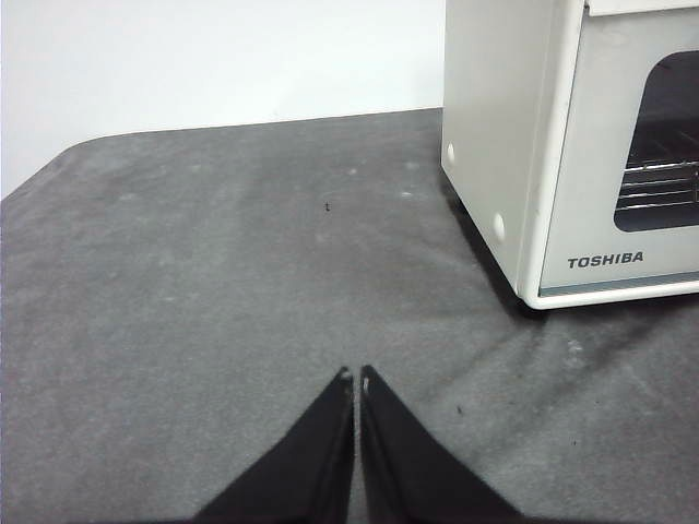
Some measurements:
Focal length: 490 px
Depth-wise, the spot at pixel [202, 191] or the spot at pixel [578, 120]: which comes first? The spot at pixel [578, 120].
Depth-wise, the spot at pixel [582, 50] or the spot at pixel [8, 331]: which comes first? The spot at pixel [582, 50].
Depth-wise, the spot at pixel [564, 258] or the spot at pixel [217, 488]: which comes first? The spot at pixel [217, 488].
